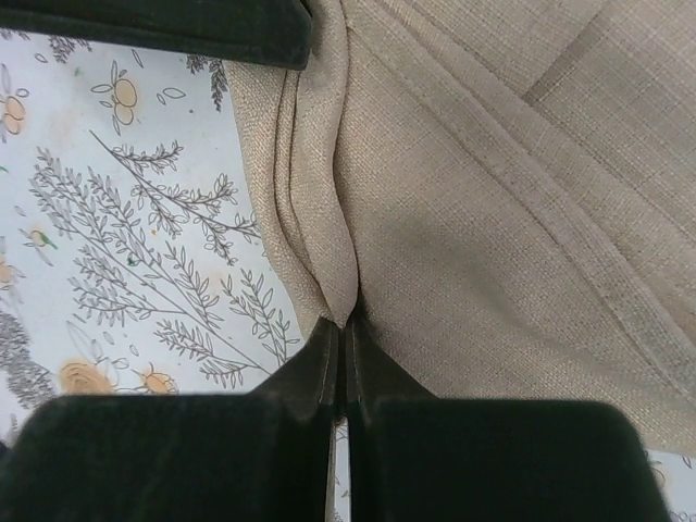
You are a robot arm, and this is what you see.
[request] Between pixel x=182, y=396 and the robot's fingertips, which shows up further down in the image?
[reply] Pixel x=182, y=396.
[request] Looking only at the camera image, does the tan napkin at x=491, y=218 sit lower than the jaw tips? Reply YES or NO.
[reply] NO.
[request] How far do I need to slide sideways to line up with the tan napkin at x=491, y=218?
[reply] Right by 4.0 centimeters.
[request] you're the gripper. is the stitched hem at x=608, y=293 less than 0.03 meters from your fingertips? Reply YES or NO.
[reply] NO.
